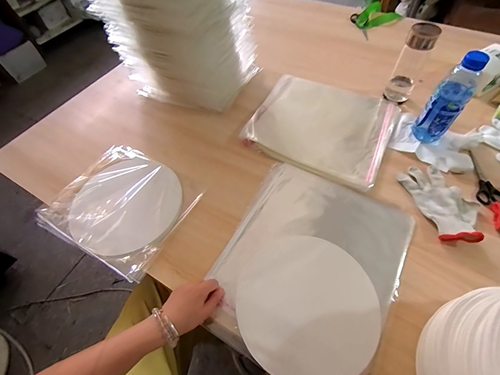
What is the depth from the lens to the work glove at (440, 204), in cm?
55.2
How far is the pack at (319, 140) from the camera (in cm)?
70.6
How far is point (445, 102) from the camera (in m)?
0.562
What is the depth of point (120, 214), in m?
0.589
